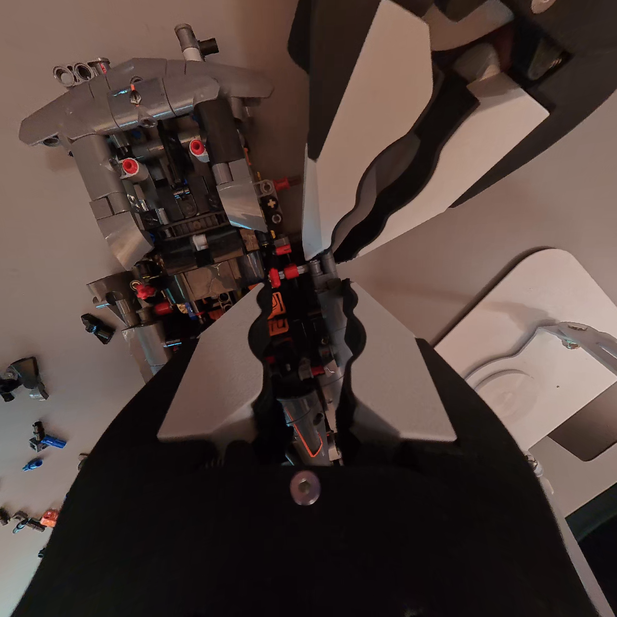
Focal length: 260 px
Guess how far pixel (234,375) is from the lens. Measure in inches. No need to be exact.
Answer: 3 in
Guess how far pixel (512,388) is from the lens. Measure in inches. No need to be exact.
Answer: 9 in
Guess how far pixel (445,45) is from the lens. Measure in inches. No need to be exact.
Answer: 6 in
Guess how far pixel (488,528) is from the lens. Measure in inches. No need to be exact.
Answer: 2 in
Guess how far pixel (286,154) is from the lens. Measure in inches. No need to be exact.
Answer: 6 in
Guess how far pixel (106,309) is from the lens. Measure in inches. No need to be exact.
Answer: 7 in
